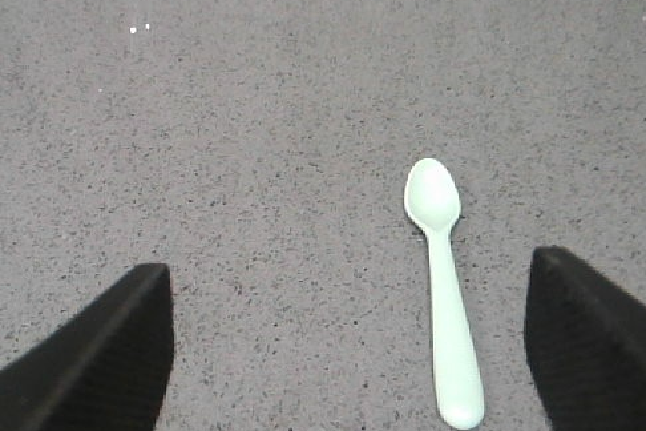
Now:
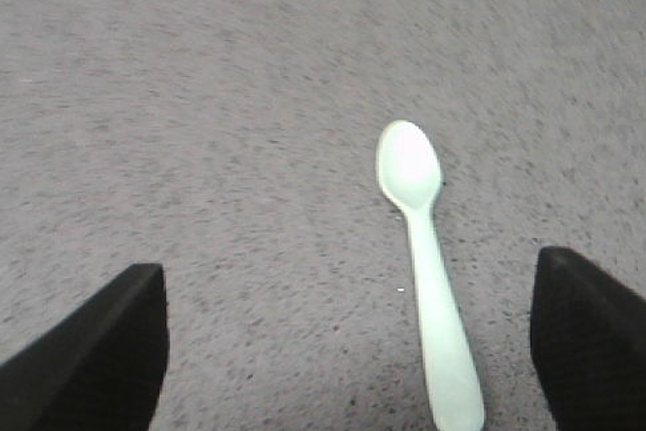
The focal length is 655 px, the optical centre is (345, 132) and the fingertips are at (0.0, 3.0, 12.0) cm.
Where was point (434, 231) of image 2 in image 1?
[450, 252]
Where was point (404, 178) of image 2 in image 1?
[428, 205]
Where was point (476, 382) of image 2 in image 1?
[478, 381]
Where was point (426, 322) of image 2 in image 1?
[437, 327]
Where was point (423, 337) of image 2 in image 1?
[434, 339]
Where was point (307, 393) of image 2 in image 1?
[325, 372]
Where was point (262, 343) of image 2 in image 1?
[288, 326]
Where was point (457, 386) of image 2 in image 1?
[461, 382]
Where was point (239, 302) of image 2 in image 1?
[271, 290]
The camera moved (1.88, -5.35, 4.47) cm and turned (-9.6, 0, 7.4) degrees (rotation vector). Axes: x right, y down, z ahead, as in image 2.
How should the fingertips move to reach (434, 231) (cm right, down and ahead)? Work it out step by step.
Same point in image 1: (450, 252)
Lens distortion: small
With the camera's turn undone = (450, 252) rotated by (9.6, 0, -7.4) degrees = (456, 127)
Parallax in y = 127 − 231 = -104 px
Pixels from centre = 127 − 132 = -5 px
Depth = (focal length × move down − pixels from centre × move ahead) ÷ parallax = (655 × (-5.35) − (-5) × 4.47) ÷ (-104) = (-3504.25 − (-22.35)) ÷ (-104) = -3481.9 ÷ (-104) = 33.5 cm
Right of the camera = (x − centre x) × depth ÷ focal length = (434 − 345) × 33.5 ÷ 655 = 4.6 cm
Down from the camera = (y − centre y) × depth ÷ focal length = (231 − 132) × 33.5 ÷ 655 = 5.1 cm
From the fingertips = (right, down, depth) − fingertips = (4.6, 5.1, 33.5) − (0.0, 3.0, 12.0) = (4.6, 2.1, 21.5) cm
If I closed now, would that point be between the fingertips? no
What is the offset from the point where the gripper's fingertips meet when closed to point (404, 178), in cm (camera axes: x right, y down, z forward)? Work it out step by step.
Same point in image 1: (428, 205)
Lens distortion: small
With the camera's turn undone = (428, 205) rotated by (9.6, 0, -7.4) degrees = (429, 84)
Parallax in y = 84 − 178 = -94 px
Pixels from centre = 84 − 132 = -48 px
Depth = (focal length × move down − pixels from centre × move ahead) ÷ parallax = (655 × (-5.35) − (-48) × 4.47) ÷ (-94) = (-3504.25 − (-214.56)) ÷ (-94) = -3289.69 ÷ (-94) = 35.0 cm
Right of the camera = (x − centre x) × depth ÷ focal length = (404 − 345) × 35.0 ÷ 655 = 3.2 cm
Down from the camera = (y − centre y) × depth ÷ focal length = (178 − 132) × 35.0 ÷ 655 = 2.5 cm
From the fingertips = (right, down, depth) − fingertips = (3.2, 2.5, 35.0) − (0.0, 3.0, 12.0) = (3.2, -0.5, 23.0) cm
If I closed now, would that point be between the fingertips? no
